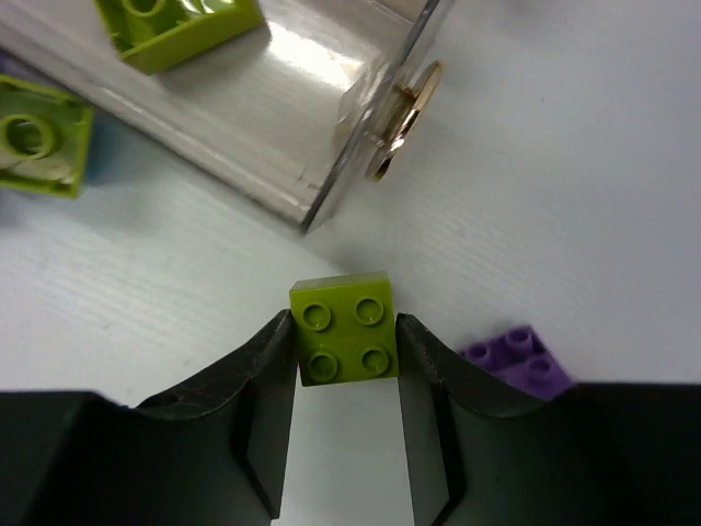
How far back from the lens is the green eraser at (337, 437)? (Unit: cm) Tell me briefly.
I can't spot any green eraser.
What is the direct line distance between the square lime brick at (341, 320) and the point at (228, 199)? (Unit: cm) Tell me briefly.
Around 6.9 centimeters, point to point.
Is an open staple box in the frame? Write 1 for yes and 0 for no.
0
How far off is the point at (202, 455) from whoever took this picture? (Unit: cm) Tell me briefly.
It's 5.5 centimeters away.
